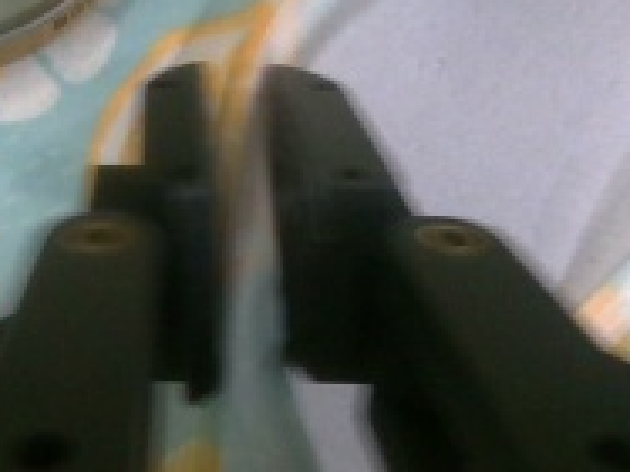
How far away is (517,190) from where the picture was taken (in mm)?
120

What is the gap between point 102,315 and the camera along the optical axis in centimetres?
6.2

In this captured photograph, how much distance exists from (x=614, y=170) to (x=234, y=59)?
63mm

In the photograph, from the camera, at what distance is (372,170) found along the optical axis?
82 mm

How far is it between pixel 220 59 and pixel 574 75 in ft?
0.191

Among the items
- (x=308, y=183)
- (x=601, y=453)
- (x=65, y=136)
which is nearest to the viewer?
(x=601, y=453)

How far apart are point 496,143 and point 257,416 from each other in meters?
0.058

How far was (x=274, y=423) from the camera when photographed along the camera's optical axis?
0.096 metres

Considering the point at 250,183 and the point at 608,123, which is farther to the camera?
the point at 608,123

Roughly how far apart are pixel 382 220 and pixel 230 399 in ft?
0.105

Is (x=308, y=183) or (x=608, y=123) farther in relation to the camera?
(x=608, y=123)

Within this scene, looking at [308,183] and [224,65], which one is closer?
[308,183]

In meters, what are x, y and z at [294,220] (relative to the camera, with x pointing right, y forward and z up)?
(-0.003, 0.081, 0.002)

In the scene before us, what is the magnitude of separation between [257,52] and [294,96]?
2.3 centimetres

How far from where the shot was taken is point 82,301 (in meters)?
0.063

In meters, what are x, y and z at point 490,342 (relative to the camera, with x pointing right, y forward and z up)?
(0.014, 0.064, -0.009)

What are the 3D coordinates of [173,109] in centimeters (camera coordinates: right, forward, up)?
(-1.8, 9.0, 1.6)

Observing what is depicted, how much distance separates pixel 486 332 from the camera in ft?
0.214

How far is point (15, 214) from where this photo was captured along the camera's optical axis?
0.330 ft

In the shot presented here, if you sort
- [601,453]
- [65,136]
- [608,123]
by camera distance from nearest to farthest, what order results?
[601,453], [65,136], [608,123]

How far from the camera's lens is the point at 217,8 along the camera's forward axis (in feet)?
0.371

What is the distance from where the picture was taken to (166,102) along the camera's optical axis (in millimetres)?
91
